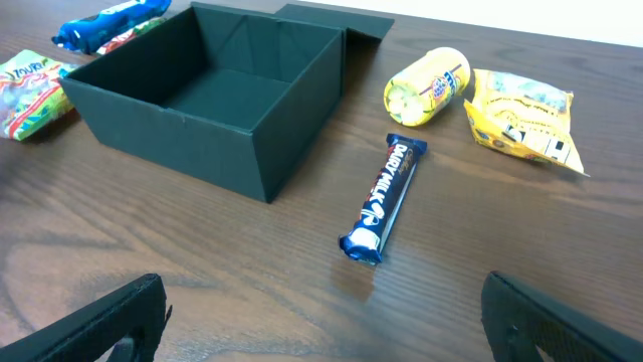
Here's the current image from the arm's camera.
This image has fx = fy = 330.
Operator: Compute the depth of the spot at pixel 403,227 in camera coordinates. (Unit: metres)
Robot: 0.263 metres
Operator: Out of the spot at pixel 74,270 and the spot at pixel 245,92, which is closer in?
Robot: the spot at pixel 74,270
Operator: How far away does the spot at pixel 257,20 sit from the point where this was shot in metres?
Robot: 0.362 metres
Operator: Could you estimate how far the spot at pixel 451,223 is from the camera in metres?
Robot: 0.265 metres
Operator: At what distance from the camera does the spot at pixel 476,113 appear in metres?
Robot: 0.300 metres
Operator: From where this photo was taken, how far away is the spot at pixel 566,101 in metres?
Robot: 0.326 metres
